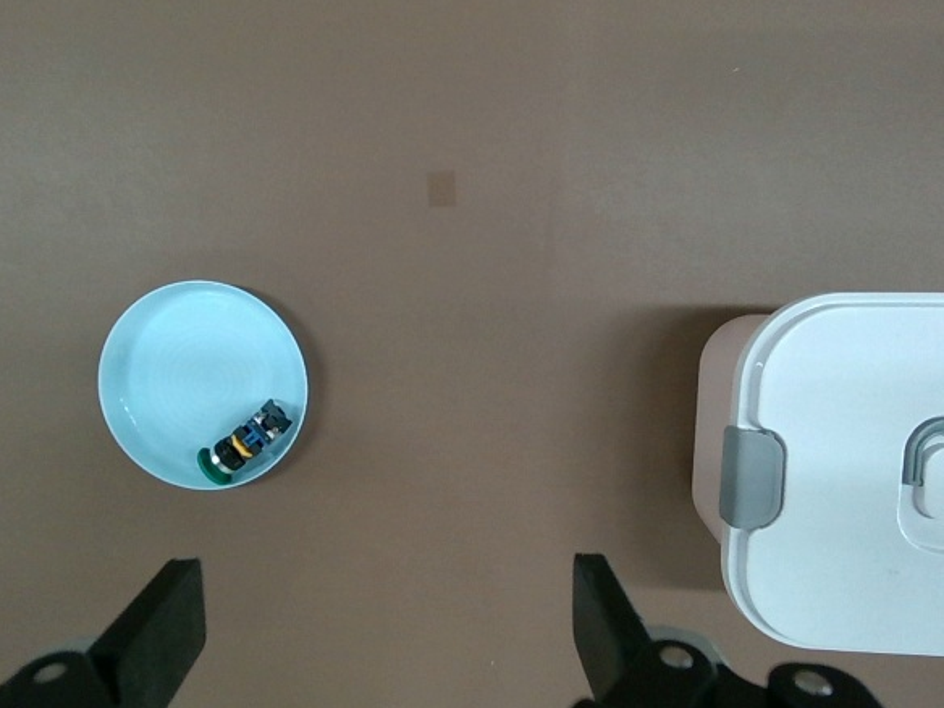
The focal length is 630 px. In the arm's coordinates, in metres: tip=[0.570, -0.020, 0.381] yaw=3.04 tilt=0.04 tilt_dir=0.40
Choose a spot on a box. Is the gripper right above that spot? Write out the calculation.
Box: pixel (855, 469)
Spot straight below the gripper: (438, 352)
Offset right in the image ≈ 0.273 m
Offset up in the image ≈ -0.059 m
Image right, in the arm's axes = (cos(yaw), sin(yaw)) = (cos(3.04), sin(3.04)) = (-0.995, 0.101)
Image up, in the arm's axes = (-sin(yaw), cos(yaw)) = (-0.101, -0.995)
Move = offset right × image right + offset up × image up = 0.273 × (-0.995, 0.101) + (-0.059) × (-0.101, -0.995) = (-0.266, 0.086) m
Target = tip + move = (0.570, -0.020) + (-0.266, 0.086) = (0.304, 0.066) m
Length of the move = √((-0.266)² + 0.086²) = 0.280 m
Lined up (within 0.02 m)? 0.280 ≥ 0.02, so no
